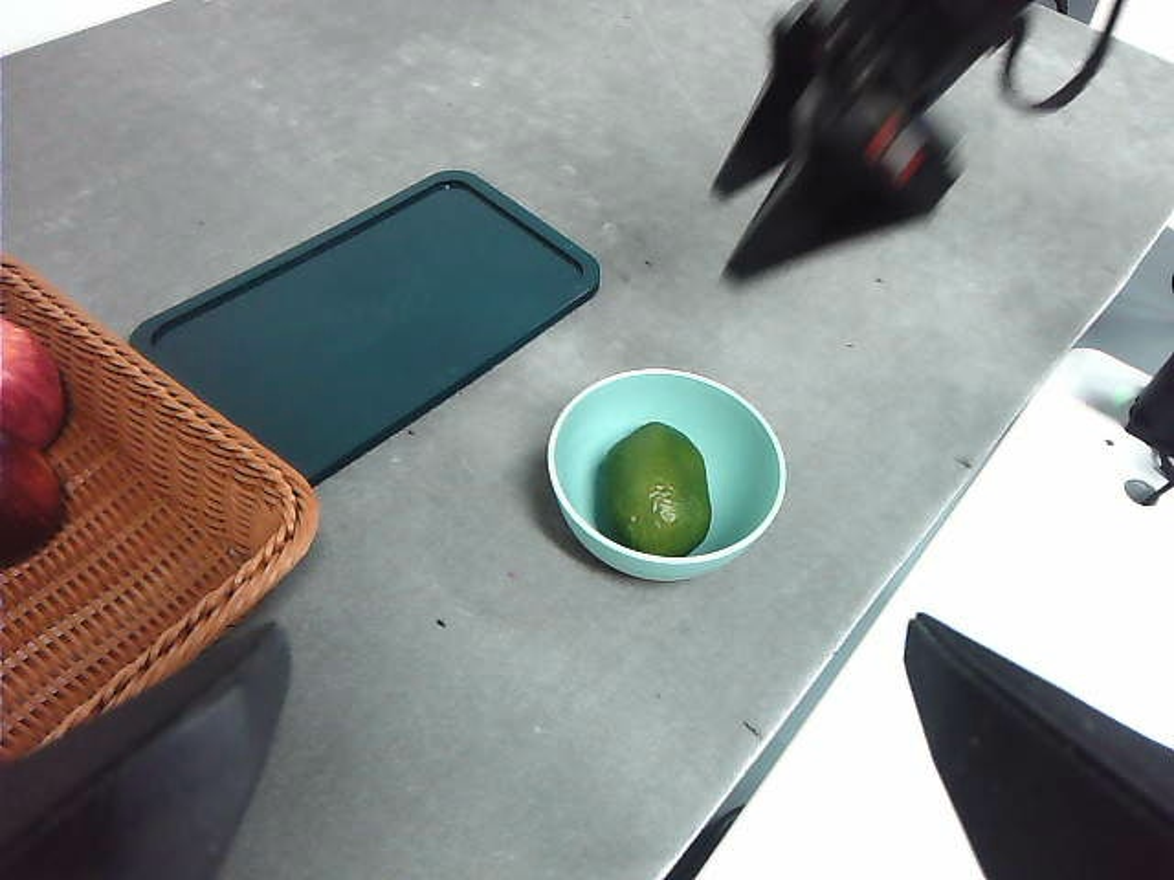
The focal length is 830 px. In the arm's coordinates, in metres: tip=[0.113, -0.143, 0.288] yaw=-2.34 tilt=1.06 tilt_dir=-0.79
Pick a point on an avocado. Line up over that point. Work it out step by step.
Avocado: pixel (655, 488)
Going straight down, the gripper lands: below the picture
Error right in the picture ~ 0.036 m
Error up in the picture ~ 0.195 m
Picture right, in the arm's axes = (cos(yaw), sin(yaw)) = (cos(-2.34), sin(-2.34)) = (-0.696, -0.718)
Picture up, in the arm's axes = (-sin(yaw), cos(yaw)) = (0.718, -0.696)
Move = error right * picture right + error up * picture up = 0.036 * (-0.696, -0.718) + 0.195 * (0.718, -0.696) = (0.115, -0.162) m
New position = tip + move = (0.113, -0.143) + (0.115, -0.162) = (0.228, -0.305) m
Length of the move = sqrt(0.115**2 + (-0.162)**2) = 0.199 m
Lined up before the move (within 0.02 m)? 0.199 >= 0.02, so no
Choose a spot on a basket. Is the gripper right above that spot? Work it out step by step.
Basket: pixel (129, 532)
Going straight down, the gripper lands: below the picture
Error right in the picture ~ -0.227 m
Error up in the picture ~ 0.178 m
Picture right, in the arm's axes = (cos(yaw), sin(yaw)) = (cos(-2.34), sin(-2.34)) = (-0.696, -0.718)
Picture up, in the arm's axes = (-sin(yaw), cos(yaw)) = (0.718, -0.696)
Move = error right * picture right + error up * picture up = -0.227 * (-0.696, -0.718) + 0.178 * (0.718, -0.696) = (0.286, 0.039) m
New position = tip + move = (0.113, -0.143) + (0.286, 0.039) = (0.399, -0.104) m
Length of the move = sqrt(0.286**2 + 0.039**2) = 0.289 m
Lined up (within 0.02 m)? 0.289 >= 0.02, so no
